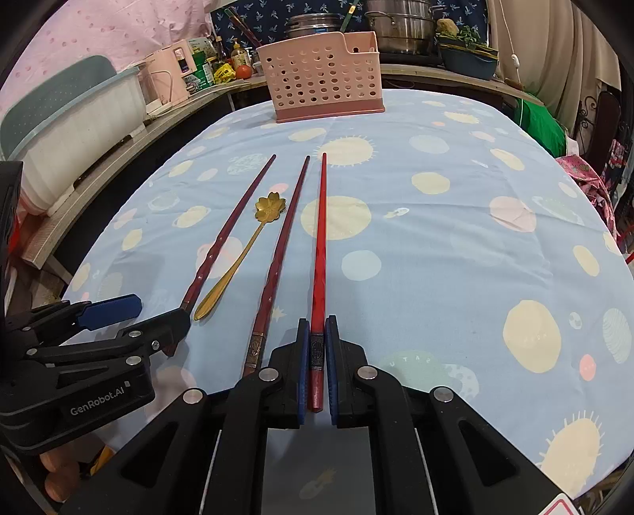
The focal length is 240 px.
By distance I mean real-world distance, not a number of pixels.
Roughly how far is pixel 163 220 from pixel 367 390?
266 millimetres

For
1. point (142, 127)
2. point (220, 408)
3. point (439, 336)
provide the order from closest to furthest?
1. point (220, 408)
2. point (439, 336)
3. point (142, 127)

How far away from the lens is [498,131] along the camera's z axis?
10.14 inches

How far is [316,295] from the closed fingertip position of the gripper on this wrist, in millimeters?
22

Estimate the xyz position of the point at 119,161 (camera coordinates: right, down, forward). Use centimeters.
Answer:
(-35.5, -18.8, 30.0)

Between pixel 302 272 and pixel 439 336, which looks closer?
pixel 439 336

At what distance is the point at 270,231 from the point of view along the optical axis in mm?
185

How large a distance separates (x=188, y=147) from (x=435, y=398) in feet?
1.689

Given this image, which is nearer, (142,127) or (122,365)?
(122,365)

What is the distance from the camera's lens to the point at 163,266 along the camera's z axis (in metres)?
0.184

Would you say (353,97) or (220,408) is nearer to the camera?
(220,408)

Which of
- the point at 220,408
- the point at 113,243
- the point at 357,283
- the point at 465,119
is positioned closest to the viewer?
the point at 220,408

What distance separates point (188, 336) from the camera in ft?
0.450

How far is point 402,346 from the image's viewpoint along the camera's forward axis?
115 mm

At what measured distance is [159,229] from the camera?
0.223 meters

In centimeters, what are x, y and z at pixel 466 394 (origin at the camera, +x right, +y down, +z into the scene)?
(7.2, 6.2, 9.1)

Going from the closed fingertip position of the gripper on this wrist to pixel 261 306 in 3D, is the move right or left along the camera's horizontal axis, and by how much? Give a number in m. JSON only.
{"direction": "left", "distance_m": 0.035}

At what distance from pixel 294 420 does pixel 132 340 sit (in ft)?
0.277

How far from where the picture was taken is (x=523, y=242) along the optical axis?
5.33 inches

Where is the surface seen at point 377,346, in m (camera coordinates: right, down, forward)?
(0.030, 0.040, 0.117)

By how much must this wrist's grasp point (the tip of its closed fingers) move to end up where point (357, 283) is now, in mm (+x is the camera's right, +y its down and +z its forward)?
(22, -27, 14)

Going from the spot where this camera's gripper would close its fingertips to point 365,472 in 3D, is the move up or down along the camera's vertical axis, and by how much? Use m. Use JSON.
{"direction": "down", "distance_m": 0.054}

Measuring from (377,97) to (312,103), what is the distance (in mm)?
104

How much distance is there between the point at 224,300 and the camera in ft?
0.494

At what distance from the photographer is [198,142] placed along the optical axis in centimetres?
39.2

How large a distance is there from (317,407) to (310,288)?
0.228ft

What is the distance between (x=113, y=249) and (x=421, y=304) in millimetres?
329
